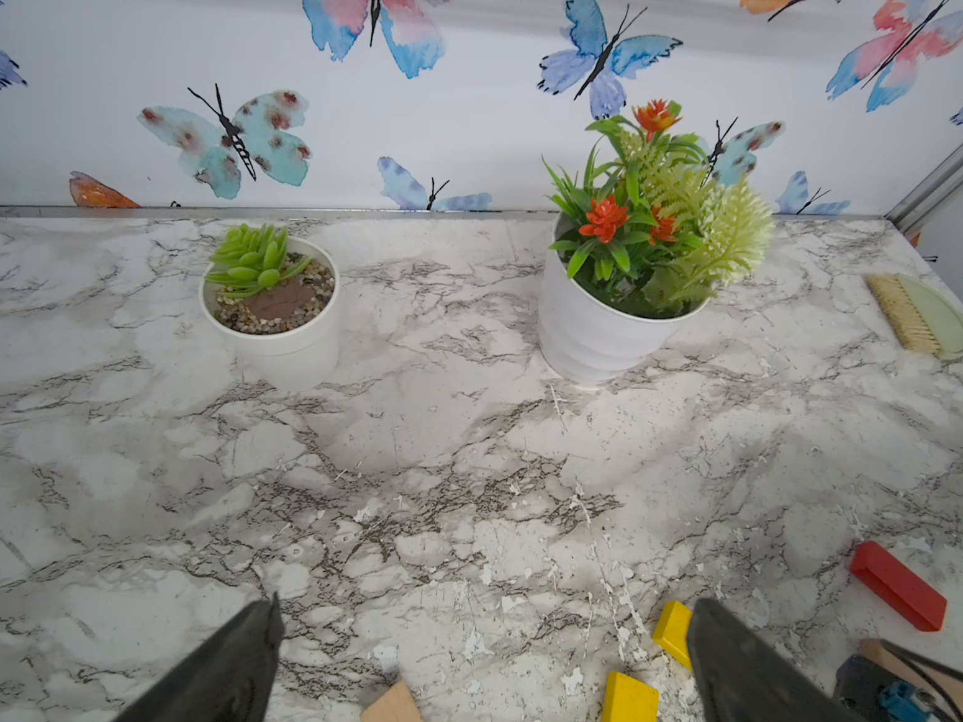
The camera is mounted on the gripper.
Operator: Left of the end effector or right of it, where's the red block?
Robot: right
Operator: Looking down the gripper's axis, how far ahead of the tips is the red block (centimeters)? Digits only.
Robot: 17
